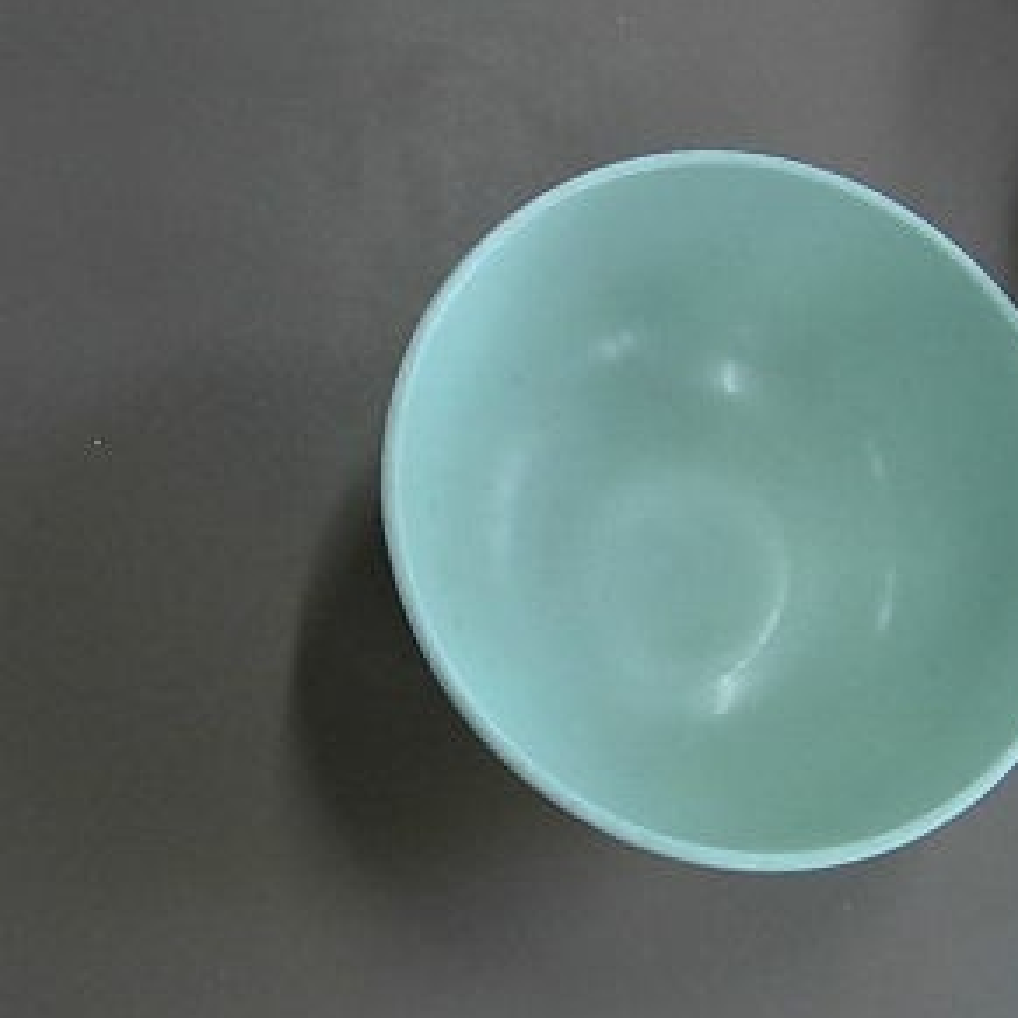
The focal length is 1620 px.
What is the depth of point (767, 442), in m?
0.337
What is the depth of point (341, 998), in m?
0.311
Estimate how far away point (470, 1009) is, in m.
0.316
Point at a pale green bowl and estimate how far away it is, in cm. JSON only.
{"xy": [739, 502], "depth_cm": 33.7}
